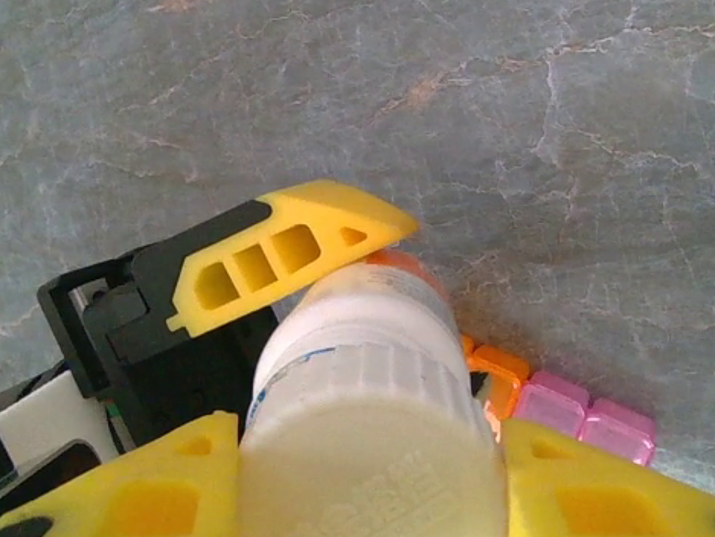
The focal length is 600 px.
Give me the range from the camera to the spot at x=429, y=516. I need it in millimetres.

about 80 millimetres

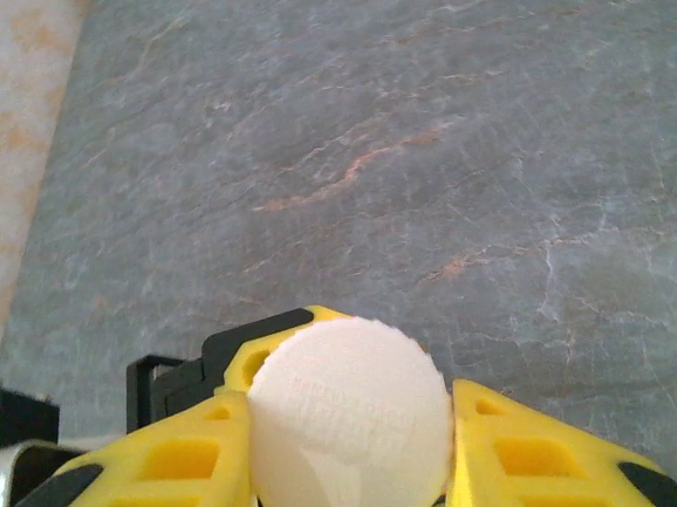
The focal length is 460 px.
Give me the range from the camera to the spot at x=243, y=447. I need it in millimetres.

about 71 millimetres

